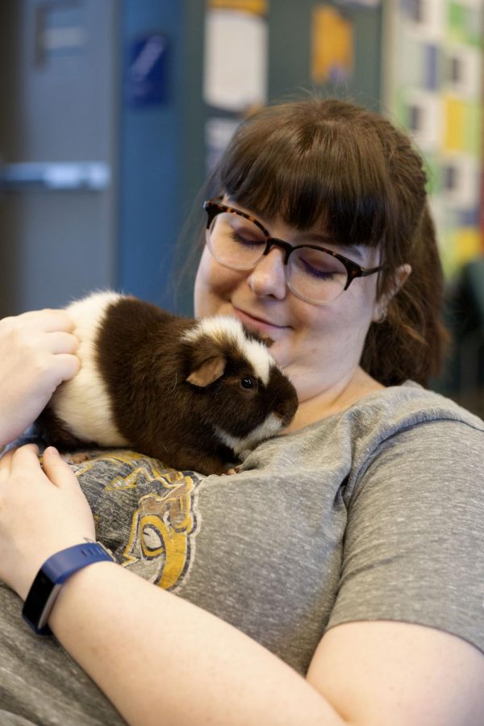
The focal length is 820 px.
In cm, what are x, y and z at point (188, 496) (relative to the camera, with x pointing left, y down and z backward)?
(8, 19, -116)

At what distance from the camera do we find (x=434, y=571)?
40.4 inches

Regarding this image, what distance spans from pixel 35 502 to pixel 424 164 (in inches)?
39.4

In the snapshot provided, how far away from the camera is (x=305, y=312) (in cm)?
144

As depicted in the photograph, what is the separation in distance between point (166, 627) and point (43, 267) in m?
3.02

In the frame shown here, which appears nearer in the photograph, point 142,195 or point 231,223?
point 231,223

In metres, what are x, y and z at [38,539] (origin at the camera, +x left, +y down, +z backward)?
(0.27, 0.23, -1.08)

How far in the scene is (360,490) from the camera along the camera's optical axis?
47.8 inches

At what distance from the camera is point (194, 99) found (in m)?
3.45

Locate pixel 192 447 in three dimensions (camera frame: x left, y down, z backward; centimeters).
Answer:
(9, 14, -140)

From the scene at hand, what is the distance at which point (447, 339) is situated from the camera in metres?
1.83

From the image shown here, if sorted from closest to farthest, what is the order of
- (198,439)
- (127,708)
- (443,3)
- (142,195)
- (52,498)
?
(127,708)
(52,498)
(198,439)
(142,195)
(443,3)

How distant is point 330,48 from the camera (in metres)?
4.29

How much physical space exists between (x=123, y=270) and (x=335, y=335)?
2.25 meters

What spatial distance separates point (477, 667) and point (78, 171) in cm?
307

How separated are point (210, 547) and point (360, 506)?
24 centimetres

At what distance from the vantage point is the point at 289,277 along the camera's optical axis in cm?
142

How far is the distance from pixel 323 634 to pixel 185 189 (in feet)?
8.66

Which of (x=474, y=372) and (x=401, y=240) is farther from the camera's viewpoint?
(x=474, y=372)

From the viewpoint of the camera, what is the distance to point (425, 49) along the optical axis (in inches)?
203

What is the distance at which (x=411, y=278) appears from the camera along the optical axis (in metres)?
1.72

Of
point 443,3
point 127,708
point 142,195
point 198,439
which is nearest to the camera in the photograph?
point 127,708

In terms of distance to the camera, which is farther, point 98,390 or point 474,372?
point 474,372
